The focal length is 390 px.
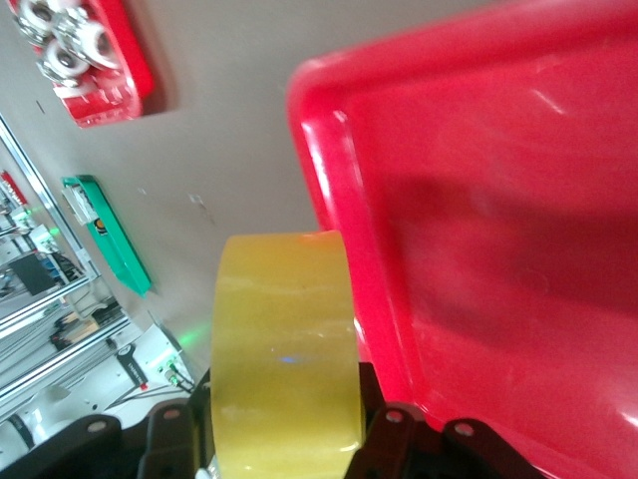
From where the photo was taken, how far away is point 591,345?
20.9 cm

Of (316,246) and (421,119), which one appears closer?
(316,246)

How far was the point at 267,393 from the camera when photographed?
0.13 meters

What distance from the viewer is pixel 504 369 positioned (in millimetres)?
263

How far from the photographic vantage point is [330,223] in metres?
0.27

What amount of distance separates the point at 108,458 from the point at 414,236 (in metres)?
0.21

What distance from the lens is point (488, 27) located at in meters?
0.15

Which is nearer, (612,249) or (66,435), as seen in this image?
(66,435)

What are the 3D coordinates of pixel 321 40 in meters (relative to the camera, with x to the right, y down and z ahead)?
(0.000, -0.124, 0.237)

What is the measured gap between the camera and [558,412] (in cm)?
24.9

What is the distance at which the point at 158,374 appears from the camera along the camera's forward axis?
3.713 feet

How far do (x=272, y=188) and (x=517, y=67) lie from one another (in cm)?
23.6

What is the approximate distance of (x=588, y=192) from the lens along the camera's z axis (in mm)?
173

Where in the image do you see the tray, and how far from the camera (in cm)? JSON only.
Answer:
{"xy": [497, 200], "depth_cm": 20.6}

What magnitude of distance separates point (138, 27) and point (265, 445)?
42.1cm

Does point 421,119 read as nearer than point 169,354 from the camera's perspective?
Yes

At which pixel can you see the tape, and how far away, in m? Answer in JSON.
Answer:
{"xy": [284, 340], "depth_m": 0.131}

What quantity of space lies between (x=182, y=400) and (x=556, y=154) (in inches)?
7.27

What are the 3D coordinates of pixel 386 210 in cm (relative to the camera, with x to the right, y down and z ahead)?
(4.5, -2.2, 26.9)
